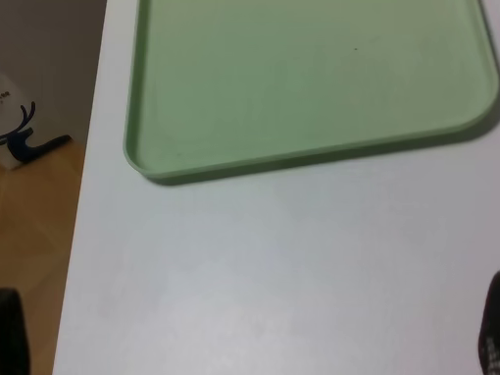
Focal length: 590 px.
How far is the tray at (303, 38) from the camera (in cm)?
41.8
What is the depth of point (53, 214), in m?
1.416
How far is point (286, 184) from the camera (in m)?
0.385
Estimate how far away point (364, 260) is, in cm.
34.6
